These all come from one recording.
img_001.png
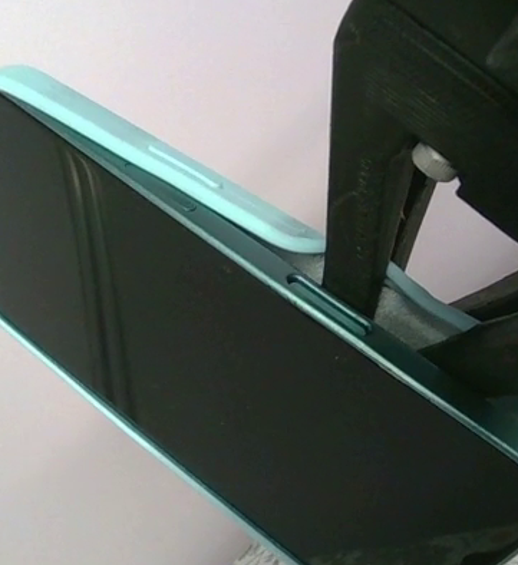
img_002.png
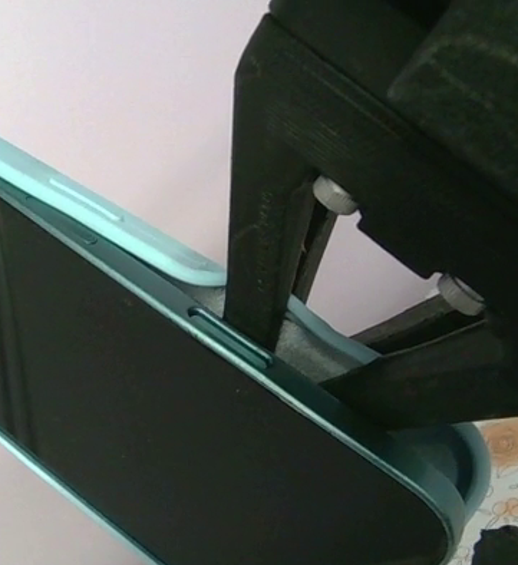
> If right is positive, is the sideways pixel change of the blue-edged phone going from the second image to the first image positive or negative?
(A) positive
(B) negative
(A)
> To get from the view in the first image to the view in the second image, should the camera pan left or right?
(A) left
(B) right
(B)
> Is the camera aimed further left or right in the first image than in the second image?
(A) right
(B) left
(B)
